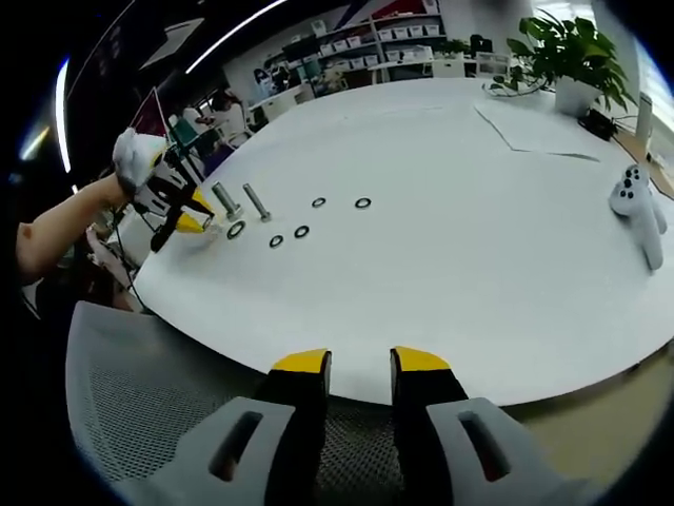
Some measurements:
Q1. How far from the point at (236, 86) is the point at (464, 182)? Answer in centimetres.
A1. around 592.0 cm

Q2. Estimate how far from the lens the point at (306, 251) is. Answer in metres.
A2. around 0.233 m

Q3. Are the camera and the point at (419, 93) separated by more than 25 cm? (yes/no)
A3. yes

